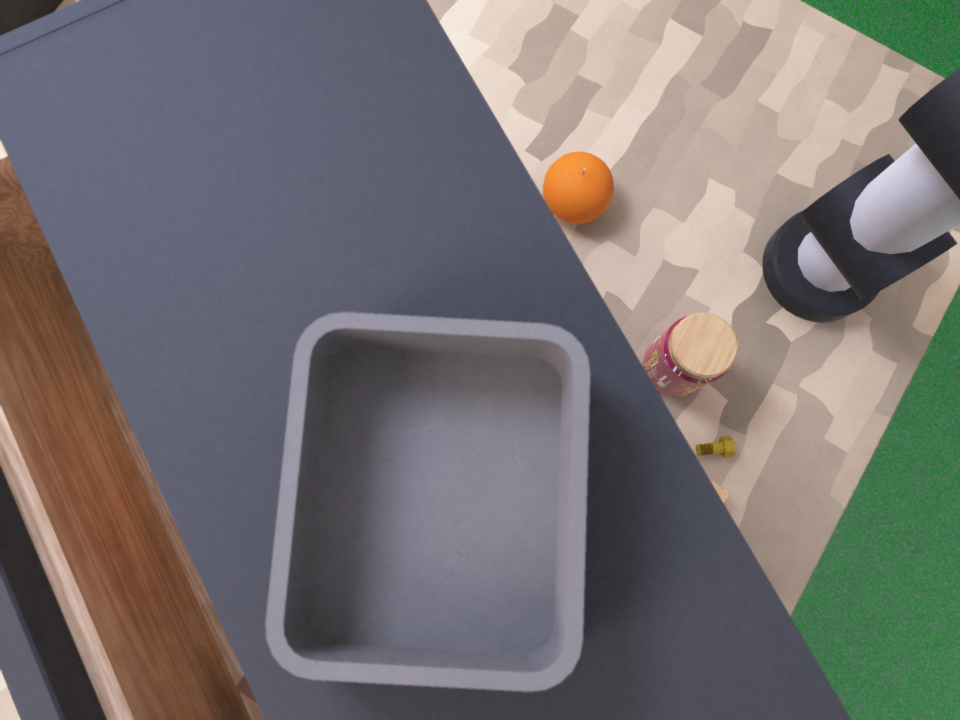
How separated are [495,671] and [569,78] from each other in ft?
2.570

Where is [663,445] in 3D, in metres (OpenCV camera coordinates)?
(0.060, 0.028, 0.244)

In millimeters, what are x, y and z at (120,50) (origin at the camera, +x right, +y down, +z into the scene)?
(-128, -110, 268)

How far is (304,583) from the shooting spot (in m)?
0.228

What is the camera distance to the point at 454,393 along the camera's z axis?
0.243 meters

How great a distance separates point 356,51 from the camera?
0.270 m

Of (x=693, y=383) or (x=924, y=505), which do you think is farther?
(x=924, y=505)

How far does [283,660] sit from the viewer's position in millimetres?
202

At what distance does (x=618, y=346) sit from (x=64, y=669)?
0.692ft

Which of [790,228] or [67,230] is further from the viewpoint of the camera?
[790,228]

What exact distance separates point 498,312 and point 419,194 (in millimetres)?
50

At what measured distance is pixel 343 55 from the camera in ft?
0.884

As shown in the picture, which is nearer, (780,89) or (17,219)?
(17,219)

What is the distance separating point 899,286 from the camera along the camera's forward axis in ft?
2.697

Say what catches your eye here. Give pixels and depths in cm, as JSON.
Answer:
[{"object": "jar", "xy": [691, 354], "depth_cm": 68.9}, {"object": "tray", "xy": [432, 504], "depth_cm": 23.6}]

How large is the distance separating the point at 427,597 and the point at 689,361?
1.662ft

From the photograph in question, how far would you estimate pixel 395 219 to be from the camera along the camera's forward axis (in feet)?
0.845

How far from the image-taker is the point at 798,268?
787 mm
